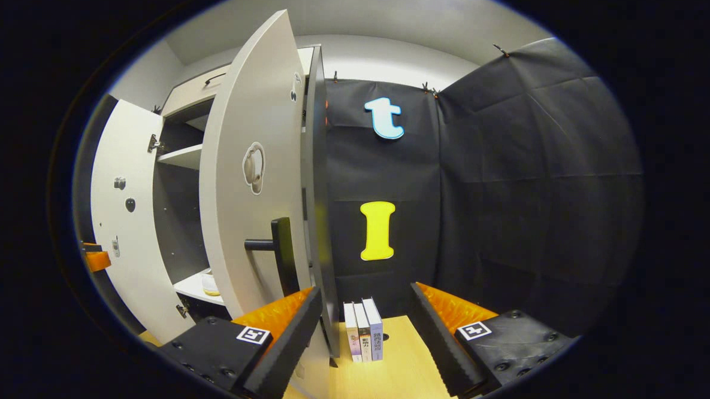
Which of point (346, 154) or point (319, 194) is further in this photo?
point (346, 154)

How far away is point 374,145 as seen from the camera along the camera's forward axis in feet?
3.191

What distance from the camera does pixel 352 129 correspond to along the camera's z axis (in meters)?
0.958

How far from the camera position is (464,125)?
84.1 cm

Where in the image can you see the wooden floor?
(394, 376)

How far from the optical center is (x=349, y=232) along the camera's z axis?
0.939 metres

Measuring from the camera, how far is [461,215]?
87.2 cm

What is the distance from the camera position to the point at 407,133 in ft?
3.317

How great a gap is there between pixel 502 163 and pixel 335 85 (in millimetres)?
1026

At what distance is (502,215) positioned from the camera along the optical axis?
62.7cm

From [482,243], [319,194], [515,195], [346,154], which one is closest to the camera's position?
[319,194]

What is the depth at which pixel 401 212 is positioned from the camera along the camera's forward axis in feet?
3.225

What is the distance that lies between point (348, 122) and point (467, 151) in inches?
25.50

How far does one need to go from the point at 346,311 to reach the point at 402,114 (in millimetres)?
1150

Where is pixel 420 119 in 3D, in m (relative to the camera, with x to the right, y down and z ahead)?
(0.398, -0.560, 1.038)

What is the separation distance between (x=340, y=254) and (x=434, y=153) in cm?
83.0

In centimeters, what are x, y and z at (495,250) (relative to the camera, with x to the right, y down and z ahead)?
(60.4, 25.1, 64.1)

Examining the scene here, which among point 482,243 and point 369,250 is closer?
point 482,243
